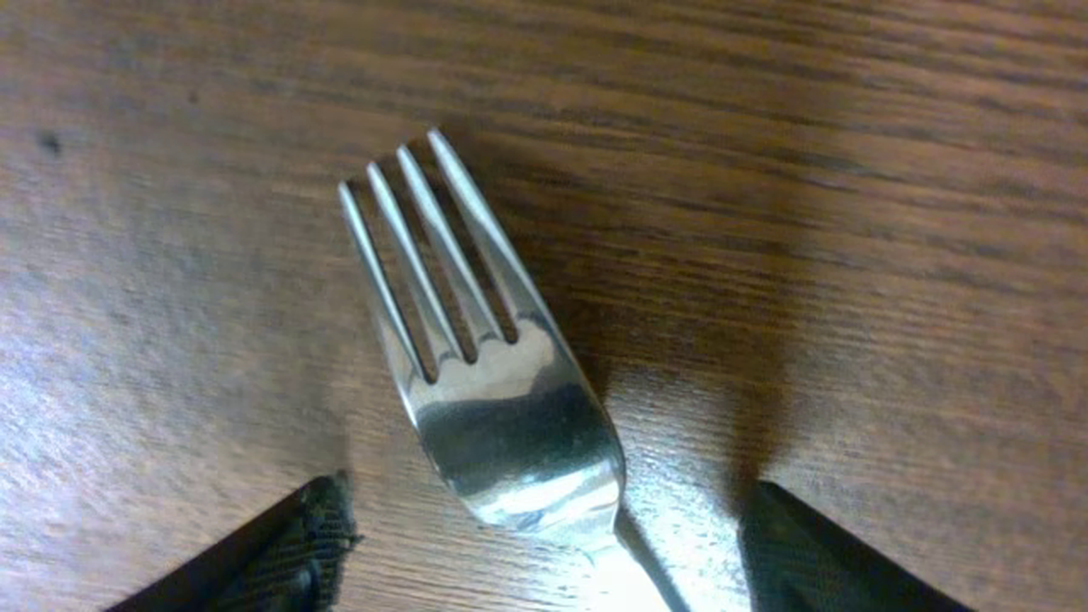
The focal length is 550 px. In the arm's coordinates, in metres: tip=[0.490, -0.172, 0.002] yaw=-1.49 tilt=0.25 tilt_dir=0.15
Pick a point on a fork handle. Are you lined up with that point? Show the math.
Fork handle: pixel (621, 560)
Going straight down, the gripper lands at: (537, 506)
Offset right in the image: about 0.016 m
Offset up in the image: about -0.015 m
Image right, in the arm's axes = (cos(yaw), sin(yaw)) = (cos(-1.49), sin(-1.49)) = (0.081, -0.997)
Image up, in the arm's axes = (-sin(yaw), cos(yaw)) = (0.997, 0.081)
Move = offset right * image right + offset up * image up = 0.016 * (0.081, -0.997) + (-0.015) * (0.997, 0.081) = (-0.014, -0.017) m
New position = tip + move = (0.490, -0.172) + (-0.014, -0.017) = (0.476, -0.189) m
Length of the move = sqrt((-0.014)^2 + (-0.017)^2) = 0.022 m
Lined up (within 0.02 m)? 0.022 >= 0.02, so no
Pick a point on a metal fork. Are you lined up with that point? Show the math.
Metal fork: pixel (507, 417)
Going straight down, the gripper lands at: (537, 506)
Offset right in the image: about -0.004 m
Offset up in the image: about 0.019 m
Image right, in the arm's axes = (cos(yaw), sin(yaw)) = (cos(-1.49), sin(-1.49)) = (0.081, -0.997)
Image up, in the arm's axes = (-sin(yaw), cos(yaw)) = (0.997, 0.081)
Move = offset right * image right + offset up * image up = -0.004 * (0.081, -0.997) + 0.019 * (0.997, 0.081) = (0.019, 0.006) m
New position = tip + move = (0.490, -0.172) + (0.019, 0.006) = (0.509, -0.166) m
Length of the move = sqrt(0.019^2 + 0.006^2) = 0.01992 m
Lined up (within 0.02 m)? 0.01992 < 0.02, so yes
